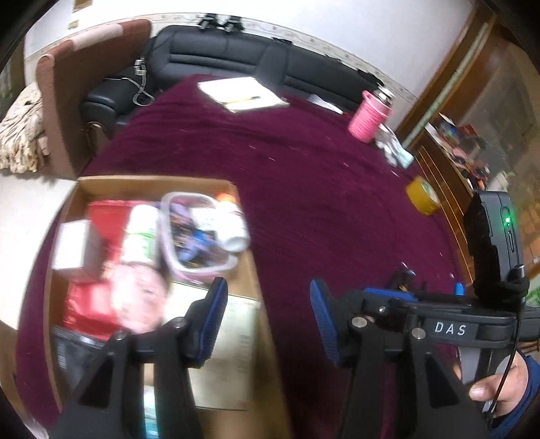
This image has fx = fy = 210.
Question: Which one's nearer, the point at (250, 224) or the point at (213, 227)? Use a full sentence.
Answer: When the point at (250, 224) and the point at (213, 227) are compared by distance to the camera, the closer is the point at (213, 227).

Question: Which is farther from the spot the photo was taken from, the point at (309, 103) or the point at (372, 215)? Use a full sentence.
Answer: Of the point at (309, 103) and the point at (372, 215), the one sitting further away is the point at (309, 103).

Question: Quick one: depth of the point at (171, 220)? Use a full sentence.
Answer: The point at (171, 220) lies at roughly 7.4 inches from the camera.

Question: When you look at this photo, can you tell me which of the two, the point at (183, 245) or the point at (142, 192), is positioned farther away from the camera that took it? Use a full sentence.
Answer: Ranking the point at (183, 245) and the point at (142, 192) by depth, the farther comes out as the point at (142, 192).

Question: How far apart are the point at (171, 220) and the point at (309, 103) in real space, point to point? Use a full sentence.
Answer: Measured point to point, the point at (171, 220) and the point at (309, 103) are 22.9 inches apart.

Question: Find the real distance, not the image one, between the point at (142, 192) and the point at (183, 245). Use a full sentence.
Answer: The point at (142, 192) and the point at (183, 245) sit about 3.8 inches from each other.

